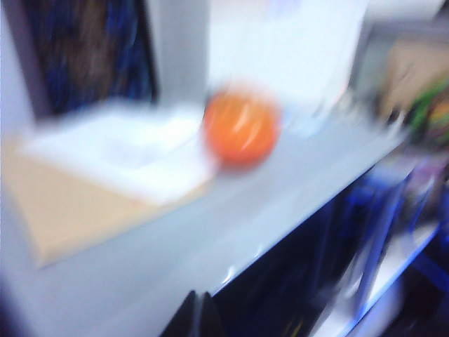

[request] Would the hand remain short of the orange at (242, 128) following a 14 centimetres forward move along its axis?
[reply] yes
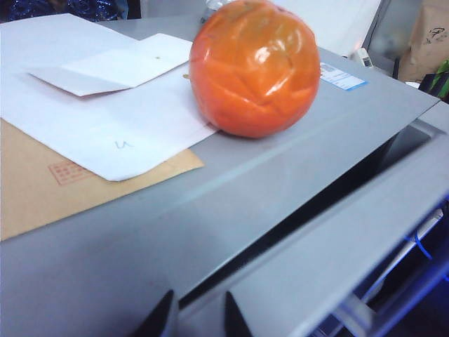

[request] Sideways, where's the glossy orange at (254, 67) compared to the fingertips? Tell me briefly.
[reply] Roughly 2.0 centimetres to the right.
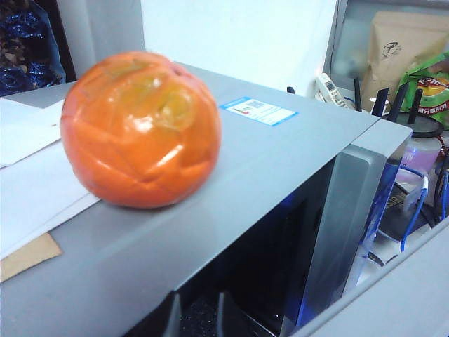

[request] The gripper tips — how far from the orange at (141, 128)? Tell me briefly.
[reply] About 7.2 centimetres.
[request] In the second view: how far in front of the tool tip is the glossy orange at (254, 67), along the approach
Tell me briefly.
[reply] Roughly 9.5 centimetres ahead of the tips.
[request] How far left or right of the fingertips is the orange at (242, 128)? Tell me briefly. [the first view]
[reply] Something like 1.8 centimetres to the right.
